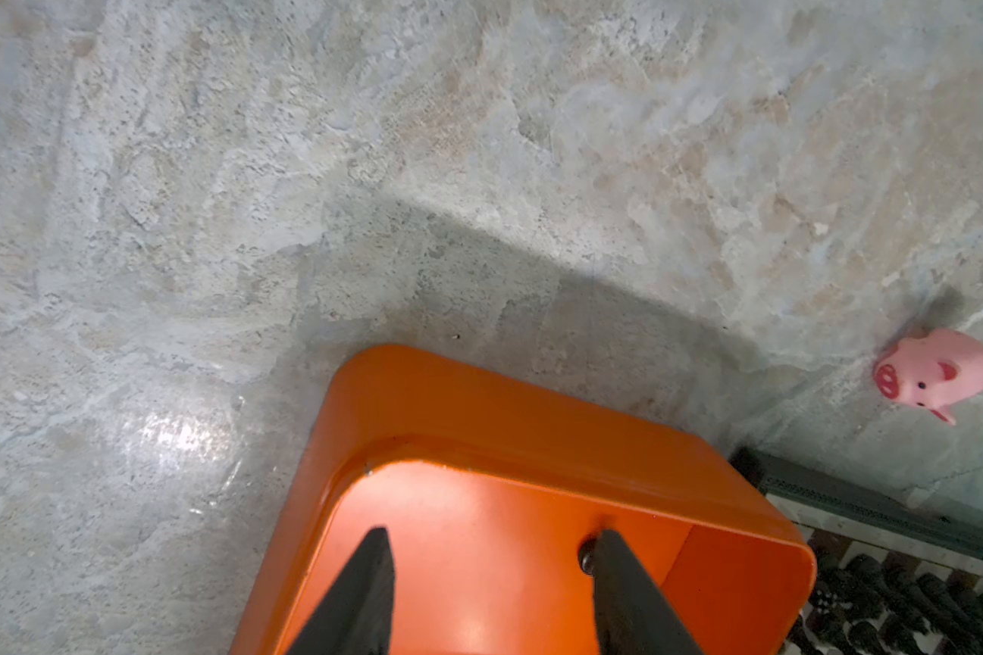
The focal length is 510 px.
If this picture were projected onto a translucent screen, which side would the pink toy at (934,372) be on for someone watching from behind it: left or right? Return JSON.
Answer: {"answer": "left"}
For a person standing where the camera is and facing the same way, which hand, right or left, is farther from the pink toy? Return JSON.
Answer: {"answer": "left"}
